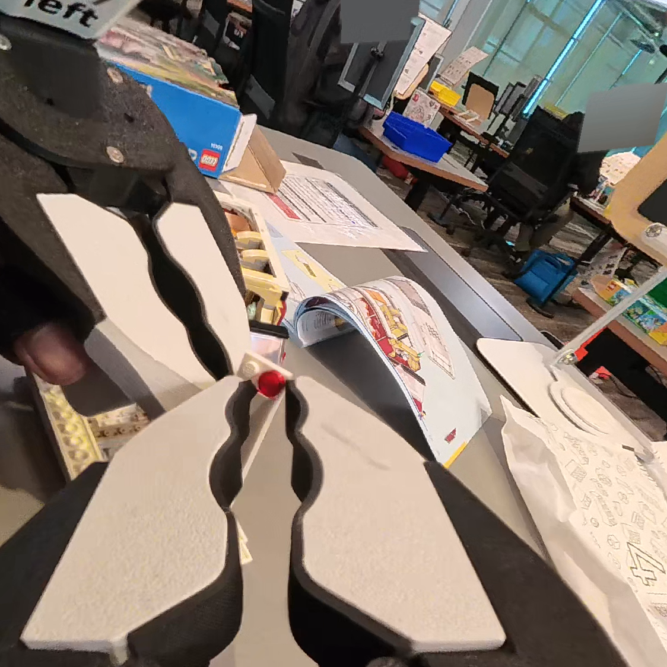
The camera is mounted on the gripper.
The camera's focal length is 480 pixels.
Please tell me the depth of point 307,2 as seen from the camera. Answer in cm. Relative to the camera, point 307,2 sits at a depth of 221.1 centimeters.
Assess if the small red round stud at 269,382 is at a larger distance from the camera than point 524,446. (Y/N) N.
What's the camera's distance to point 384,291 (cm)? From the viewpoint of this photo, point 384,291 is 40.9 centimeters away.
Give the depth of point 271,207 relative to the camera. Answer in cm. The z-distance from the camera to point 271,207 is 58.0 centimeters.
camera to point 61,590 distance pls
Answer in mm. The distance between the lens and point 61,590 is 60 millimeters.
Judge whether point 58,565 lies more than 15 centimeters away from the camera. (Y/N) N.
